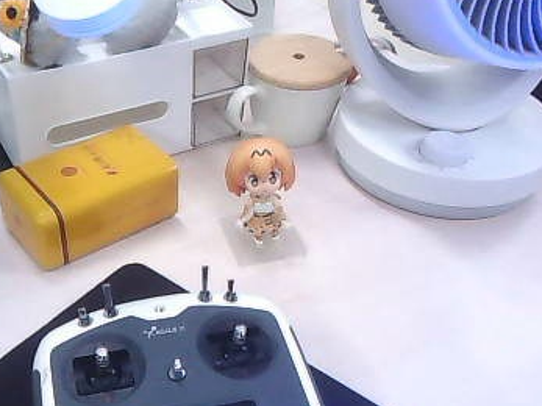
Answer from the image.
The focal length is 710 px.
The yellow box at pixel x=83, y=197 is approximately 4 inches in width.
Taking its longest dimension, the yellow box at pixel x=83, y=197 measures about 6 inches.
